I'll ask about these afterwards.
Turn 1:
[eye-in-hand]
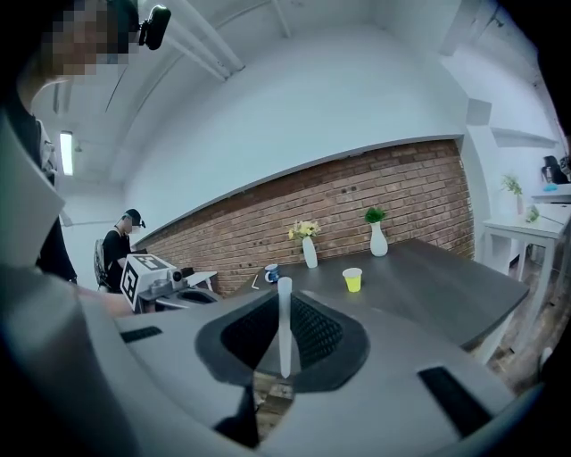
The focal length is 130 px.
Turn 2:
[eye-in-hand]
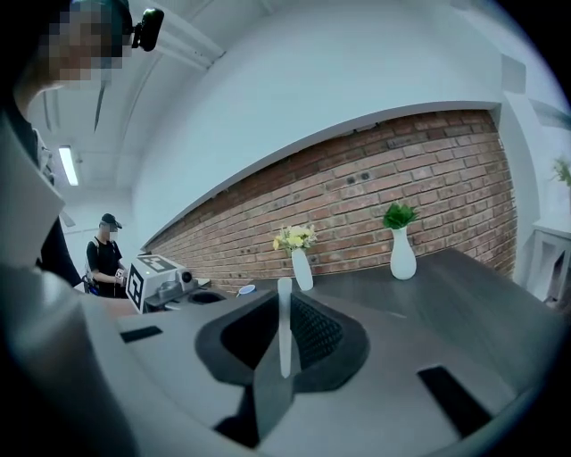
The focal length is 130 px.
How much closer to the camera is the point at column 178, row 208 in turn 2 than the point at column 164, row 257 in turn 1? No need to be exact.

27in

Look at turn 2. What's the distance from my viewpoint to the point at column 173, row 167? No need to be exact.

40in

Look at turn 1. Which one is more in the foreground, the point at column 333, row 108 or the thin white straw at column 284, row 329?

the thin white straw at column 284, row 329

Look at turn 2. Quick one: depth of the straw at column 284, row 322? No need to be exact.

4in

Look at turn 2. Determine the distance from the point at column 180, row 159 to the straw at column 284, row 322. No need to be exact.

57in

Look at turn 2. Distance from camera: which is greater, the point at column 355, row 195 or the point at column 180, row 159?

the point at column 180, row 159

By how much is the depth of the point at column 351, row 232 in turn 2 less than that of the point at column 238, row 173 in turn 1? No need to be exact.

14in

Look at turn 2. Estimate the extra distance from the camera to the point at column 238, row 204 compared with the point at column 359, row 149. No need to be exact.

14in

